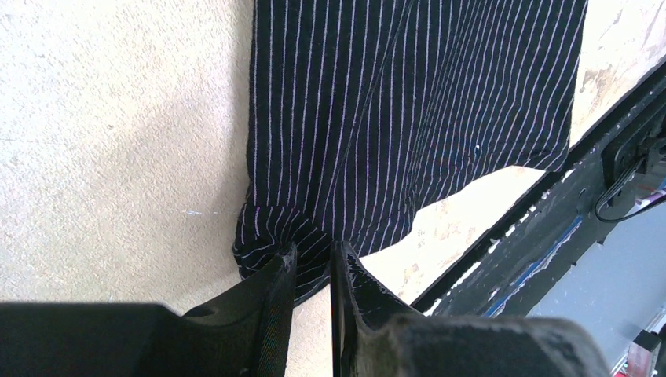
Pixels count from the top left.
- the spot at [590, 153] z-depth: 27.0 centimetres.
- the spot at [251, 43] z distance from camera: 11.7 centimetres.
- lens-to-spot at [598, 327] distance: 44.6 centimetres.
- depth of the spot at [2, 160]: 9.5 centimetres.
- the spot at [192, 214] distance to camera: 12.8 centimetres.
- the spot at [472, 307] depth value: 26.0 centimetres.
